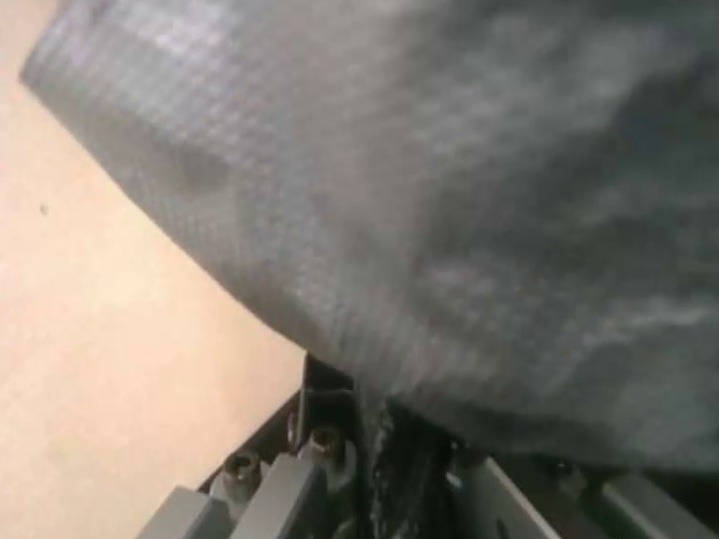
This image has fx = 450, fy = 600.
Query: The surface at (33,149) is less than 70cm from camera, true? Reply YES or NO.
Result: YES
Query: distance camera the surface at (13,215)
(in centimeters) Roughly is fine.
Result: roughly 31cm
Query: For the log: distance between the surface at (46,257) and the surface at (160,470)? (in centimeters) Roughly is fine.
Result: roughly 21cm
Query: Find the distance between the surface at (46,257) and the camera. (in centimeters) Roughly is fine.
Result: roughly 33cm
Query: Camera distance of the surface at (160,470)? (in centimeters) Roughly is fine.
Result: roughly 45cm
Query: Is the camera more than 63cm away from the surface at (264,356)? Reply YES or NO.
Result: NO
